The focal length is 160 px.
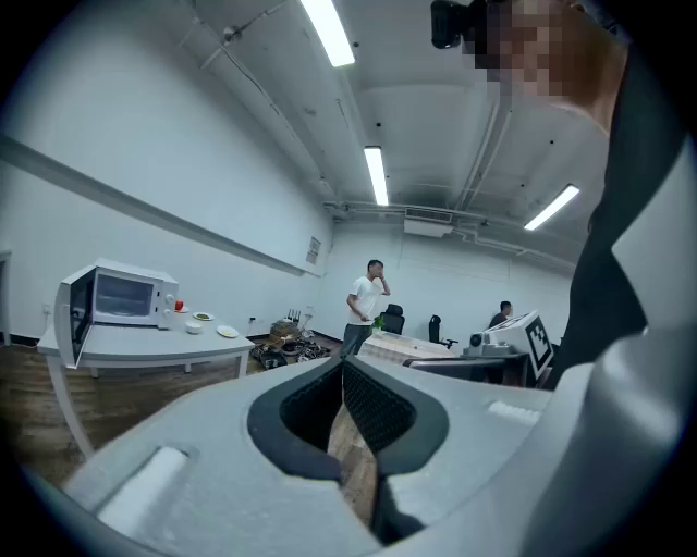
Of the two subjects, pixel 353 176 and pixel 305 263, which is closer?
pixel 353 176

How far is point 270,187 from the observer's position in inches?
84.75

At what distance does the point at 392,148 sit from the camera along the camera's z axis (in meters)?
2.080

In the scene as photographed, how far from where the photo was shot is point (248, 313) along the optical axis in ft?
7.886

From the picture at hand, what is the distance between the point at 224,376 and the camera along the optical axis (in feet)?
4.522

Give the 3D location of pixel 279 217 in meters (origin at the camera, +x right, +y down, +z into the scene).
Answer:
(-1.085, -0.971, 2.469)

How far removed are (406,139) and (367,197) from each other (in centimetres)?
156.3

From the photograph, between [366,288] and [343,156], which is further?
[343,156]

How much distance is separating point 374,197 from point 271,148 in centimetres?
219.6

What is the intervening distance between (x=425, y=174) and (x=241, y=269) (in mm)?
3347

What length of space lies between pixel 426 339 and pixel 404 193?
317.9cm

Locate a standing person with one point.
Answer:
[365, 307]

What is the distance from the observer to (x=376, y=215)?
398.8cm

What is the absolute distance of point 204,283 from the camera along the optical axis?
1.654 m

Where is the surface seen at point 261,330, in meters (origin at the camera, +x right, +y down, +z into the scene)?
(-1.536, 0.974, 2.725)

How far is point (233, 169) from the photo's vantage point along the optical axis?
5.057 ft

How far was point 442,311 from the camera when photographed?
328.3 centimetres
